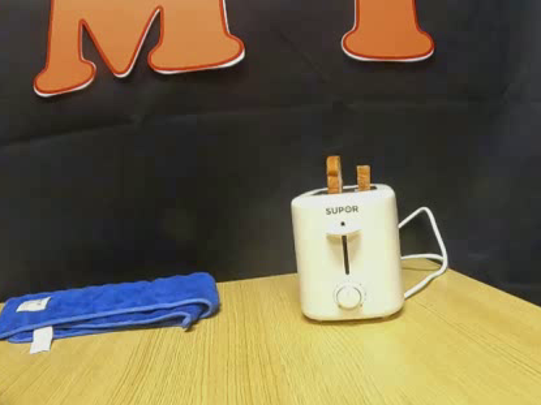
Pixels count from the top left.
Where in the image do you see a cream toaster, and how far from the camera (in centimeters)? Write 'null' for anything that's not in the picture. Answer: (350, 253), 50.7cm
